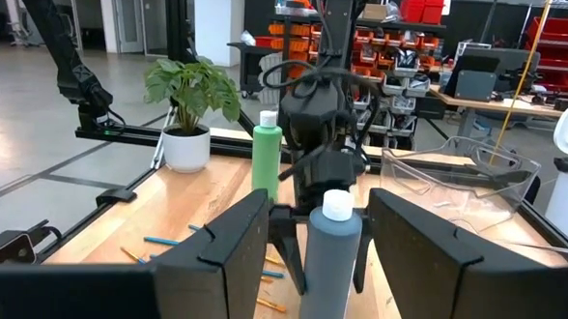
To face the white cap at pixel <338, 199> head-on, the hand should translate 35 mm to the right and 88 mm down.
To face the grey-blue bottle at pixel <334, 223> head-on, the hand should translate 31 mm to the right and 108 mm down.
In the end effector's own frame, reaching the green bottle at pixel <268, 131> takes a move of 44 mm to the left, 104 mm down and 397 mm forward.
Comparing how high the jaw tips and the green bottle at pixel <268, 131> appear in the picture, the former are lower.
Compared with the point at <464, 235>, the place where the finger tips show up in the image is higher.
